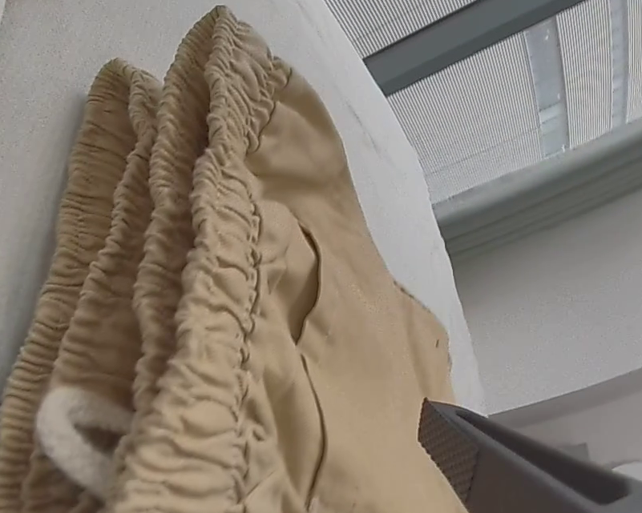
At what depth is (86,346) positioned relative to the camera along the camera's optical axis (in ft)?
0.234

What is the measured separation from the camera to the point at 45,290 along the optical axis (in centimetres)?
7.8

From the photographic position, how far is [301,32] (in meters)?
0.444

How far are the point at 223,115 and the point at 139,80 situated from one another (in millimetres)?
33

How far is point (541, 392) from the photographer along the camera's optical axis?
1763mm

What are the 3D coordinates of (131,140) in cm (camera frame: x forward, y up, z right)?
(10.4, 3.2, -5.2)

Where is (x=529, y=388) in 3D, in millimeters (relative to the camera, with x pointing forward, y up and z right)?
(1788, -584, 931)

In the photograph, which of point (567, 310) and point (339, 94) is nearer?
point (339, 94)

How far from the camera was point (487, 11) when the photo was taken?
120.9 cm

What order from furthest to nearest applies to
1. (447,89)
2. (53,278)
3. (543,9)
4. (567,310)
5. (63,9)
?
(567,310) > (447,89) > (543,9) > (63,9) > (53,278)

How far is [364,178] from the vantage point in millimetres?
447

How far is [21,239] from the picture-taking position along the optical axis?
0.082 m

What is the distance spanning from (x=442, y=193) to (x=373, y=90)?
3.229 feet

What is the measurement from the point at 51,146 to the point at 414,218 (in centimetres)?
70.5

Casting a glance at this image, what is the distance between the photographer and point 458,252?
6.590 ft

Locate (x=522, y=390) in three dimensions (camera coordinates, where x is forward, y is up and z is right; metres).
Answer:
(1.795, -0.595, 0.900)

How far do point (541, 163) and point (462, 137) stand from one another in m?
0.359

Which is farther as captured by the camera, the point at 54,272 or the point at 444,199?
the point at 444,199

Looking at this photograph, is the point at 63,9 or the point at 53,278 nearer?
the point at 53,278

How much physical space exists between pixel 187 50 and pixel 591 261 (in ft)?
7.080

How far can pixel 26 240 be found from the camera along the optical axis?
0.272 feet

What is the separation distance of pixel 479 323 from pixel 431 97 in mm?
1043

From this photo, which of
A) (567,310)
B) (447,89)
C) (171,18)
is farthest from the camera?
(567,310)
